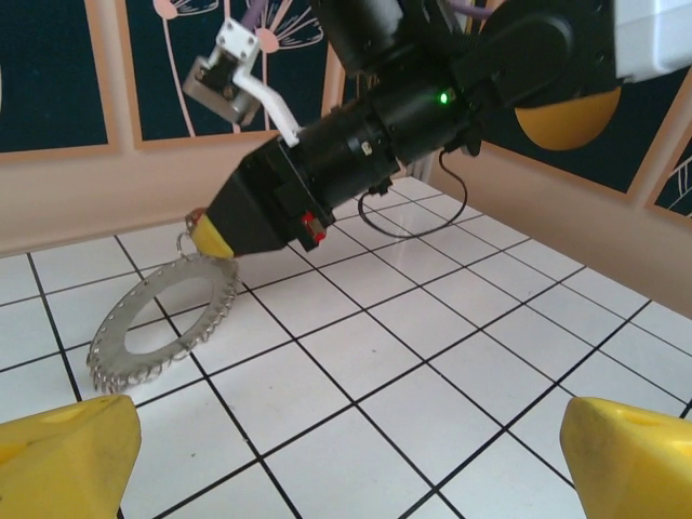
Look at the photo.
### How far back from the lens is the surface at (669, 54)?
Roughly 20.4 centimeters.

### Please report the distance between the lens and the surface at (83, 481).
Roughly 7.6 centimeters.

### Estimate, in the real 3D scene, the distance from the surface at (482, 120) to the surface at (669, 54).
Roughly 8.9 centimeters.

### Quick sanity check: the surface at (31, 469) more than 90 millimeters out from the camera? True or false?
False.

